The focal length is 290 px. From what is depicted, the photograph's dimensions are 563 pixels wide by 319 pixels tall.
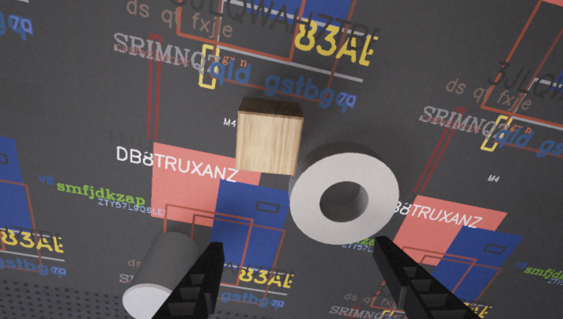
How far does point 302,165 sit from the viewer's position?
18.7 cm

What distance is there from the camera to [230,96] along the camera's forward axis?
0.579 ft

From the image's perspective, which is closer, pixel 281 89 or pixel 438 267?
pixel 281 89

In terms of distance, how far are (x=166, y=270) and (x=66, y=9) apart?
0.160 meters

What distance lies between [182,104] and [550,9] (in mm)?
212

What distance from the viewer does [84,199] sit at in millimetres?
203

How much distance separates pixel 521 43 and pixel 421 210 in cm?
11.8

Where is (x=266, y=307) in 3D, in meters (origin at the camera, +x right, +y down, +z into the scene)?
(-0.013, 0.134, 0.256)

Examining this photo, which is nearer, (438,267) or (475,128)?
(475,128)

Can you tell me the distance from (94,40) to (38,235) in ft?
0.523

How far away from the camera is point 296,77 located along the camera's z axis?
173 mm

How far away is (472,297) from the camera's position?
25.7 cm

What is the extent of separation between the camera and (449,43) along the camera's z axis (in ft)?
0.553

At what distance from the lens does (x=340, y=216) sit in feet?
0.661

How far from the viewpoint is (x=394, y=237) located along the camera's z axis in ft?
0.743

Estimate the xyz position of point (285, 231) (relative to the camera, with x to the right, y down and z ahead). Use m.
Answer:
(0.003, 0.056, 0.221)
